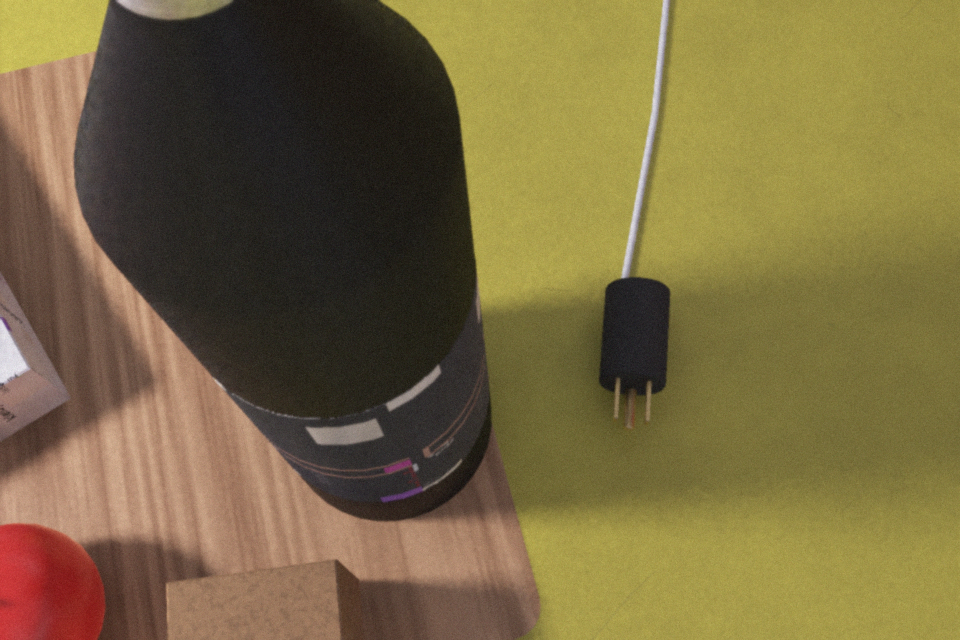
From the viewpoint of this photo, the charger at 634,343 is 17 inches away.
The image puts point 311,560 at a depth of 17 inches.
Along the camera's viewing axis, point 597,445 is 18 inches out.
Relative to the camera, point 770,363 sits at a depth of 18 inches.
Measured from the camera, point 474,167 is 20 inches away.
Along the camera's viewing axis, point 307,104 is 8 inches out.
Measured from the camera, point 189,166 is 8 inches away.
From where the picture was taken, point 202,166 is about 8 inches away.
